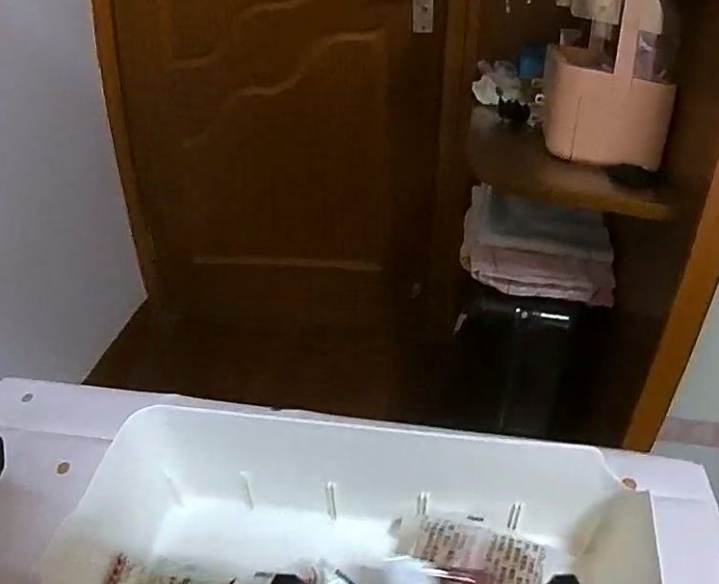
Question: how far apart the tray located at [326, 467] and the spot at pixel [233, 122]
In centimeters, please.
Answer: 122.9 centimeters.

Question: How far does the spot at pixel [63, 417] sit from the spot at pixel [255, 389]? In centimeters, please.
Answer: 98.5 centimeters.

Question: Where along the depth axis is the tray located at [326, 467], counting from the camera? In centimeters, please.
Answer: 35.1 centimeters.

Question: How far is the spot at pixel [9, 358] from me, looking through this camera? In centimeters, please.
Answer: 114.7 centimeters.

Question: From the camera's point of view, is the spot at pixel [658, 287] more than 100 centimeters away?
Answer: No.

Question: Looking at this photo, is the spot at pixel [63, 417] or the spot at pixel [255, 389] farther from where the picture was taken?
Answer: The spot at pixel [255, 389].

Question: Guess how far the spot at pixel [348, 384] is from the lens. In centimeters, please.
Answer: 144.7 centimeters.

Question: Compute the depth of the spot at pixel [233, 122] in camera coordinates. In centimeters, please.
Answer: 141.5 centimeters.

